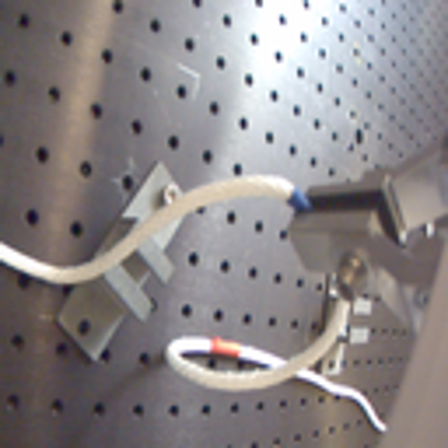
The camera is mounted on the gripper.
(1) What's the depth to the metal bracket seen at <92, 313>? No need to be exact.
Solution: 19 cm
